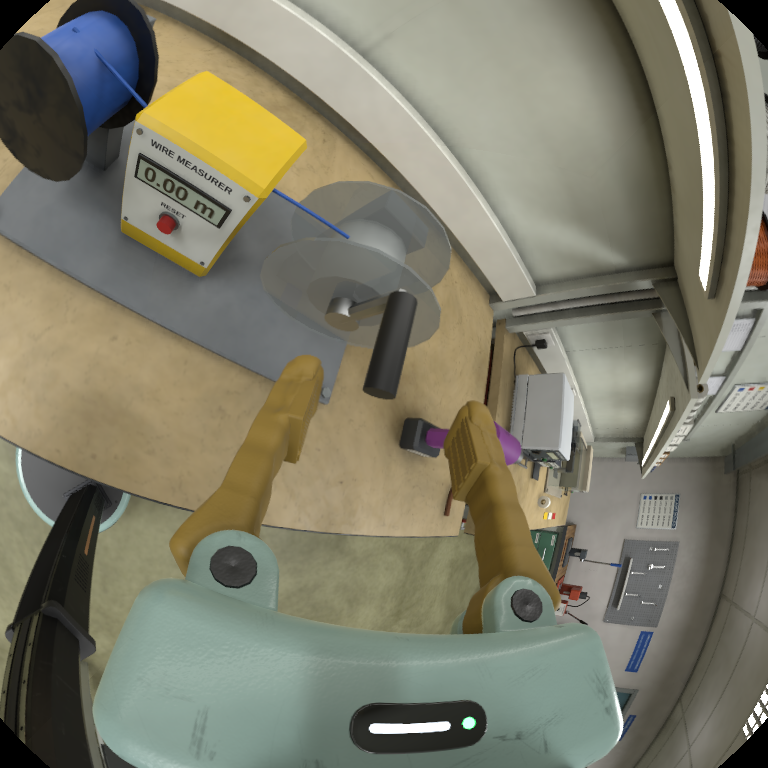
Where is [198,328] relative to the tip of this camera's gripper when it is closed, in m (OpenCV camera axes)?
(-0.216, -0.075, 0.171)

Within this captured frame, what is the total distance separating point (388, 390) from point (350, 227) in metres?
0.17

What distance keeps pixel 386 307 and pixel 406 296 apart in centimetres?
1.6

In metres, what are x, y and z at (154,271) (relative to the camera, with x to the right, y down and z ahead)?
(-0.260, -0.128, 0.264)

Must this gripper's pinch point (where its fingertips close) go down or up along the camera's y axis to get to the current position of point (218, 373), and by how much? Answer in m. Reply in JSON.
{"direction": "up", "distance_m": 0.024}

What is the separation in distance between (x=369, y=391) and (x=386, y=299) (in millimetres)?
73

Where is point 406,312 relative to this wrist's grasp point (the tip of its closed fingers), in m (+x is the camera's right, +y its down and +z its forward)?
(0.014, -0.059, 0.068)

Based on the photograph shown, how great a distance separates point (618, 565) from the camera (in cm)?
174.4

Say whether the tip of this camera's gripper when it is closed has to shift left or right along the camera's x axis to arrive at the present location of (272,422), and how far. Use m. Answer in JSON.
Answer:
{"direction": "left", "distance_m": 0.036}

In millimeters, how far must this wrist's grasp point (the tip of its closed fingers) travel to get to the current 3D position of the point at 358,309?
131

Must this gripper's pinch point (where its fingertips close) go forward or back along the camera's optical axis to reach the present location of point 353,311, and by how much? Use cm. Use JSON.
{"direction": "forward", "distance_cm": 11.2}

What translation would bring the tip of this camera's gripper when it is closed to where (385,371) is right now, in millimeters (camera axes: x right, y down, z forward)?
(-1, -19, 53)

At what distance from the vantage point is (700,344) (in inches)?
15.71

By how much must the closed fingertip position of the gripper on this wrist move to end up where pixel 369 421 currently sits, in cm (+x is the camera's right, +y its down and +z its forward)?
(-2.6, 5.2, 38.0)

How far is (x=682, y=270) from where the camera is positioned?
1.442ft

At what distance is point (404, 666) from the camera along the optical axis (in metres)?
0.03

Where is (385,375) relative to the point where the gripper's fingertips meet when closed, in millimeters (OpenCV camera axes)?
(-1, -16, 53)

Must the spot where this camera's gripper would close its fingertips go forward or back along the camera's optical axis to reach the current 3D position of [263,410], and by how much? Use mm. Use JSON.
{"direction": "back", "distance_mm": 42}

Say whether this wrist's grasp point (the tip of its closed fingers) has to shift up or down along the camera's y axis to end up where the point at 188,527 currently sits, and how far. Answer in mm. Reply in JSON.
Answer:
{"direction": "down", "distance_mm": 19}

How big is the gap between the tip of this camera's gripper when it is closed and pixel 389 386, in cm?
5.3
